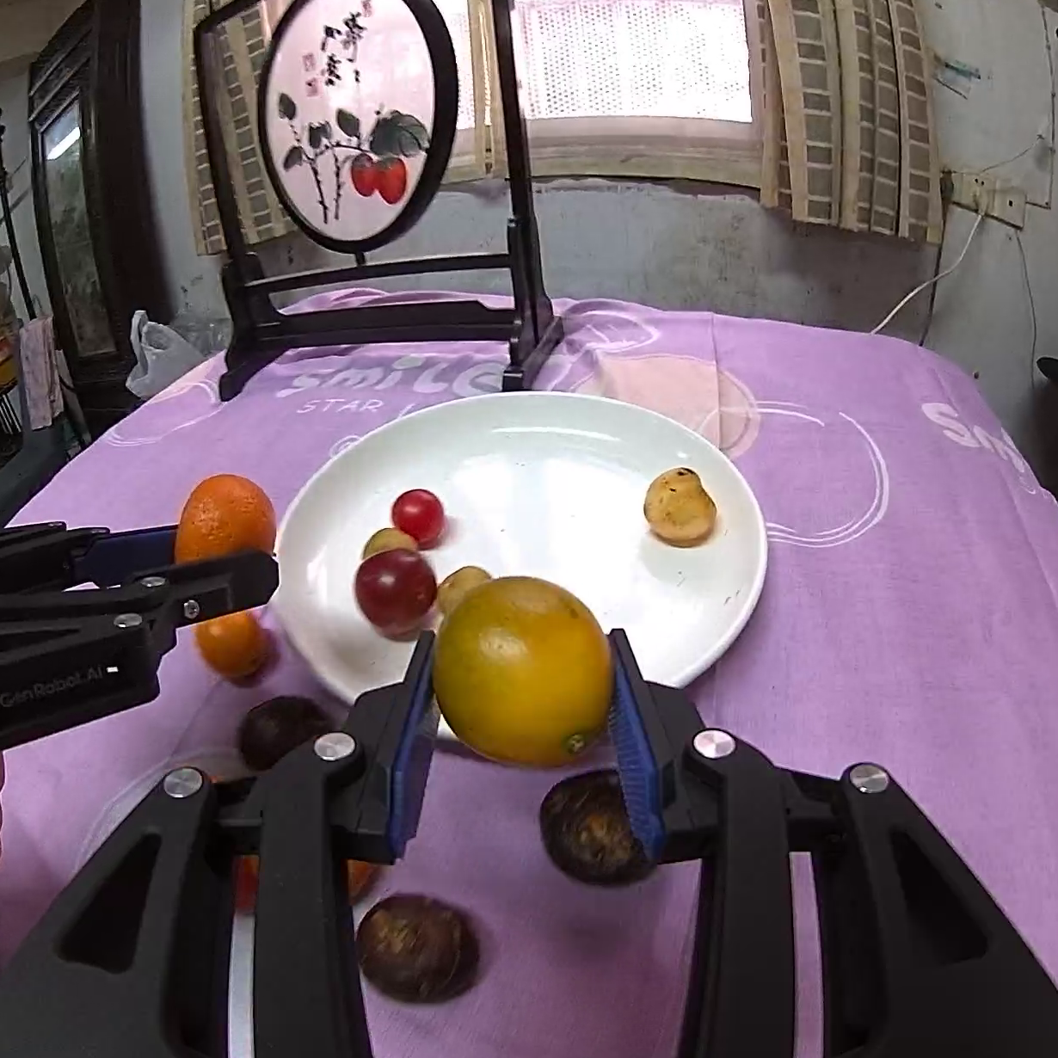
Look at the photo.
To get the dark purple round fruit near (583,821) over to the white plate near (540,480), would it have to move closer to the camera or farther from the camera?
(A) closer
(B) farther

B

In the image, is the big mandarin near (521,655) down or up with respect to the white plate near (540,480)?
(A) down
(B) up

A

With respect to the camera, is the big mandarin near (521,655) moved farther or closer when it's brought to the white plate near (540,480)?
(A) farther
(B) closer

A

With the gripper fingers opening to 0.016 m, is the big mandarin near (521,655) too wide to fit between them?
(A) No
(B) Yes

B

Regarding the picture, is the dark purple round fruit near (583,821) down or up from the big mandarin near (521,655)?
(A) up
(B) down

B

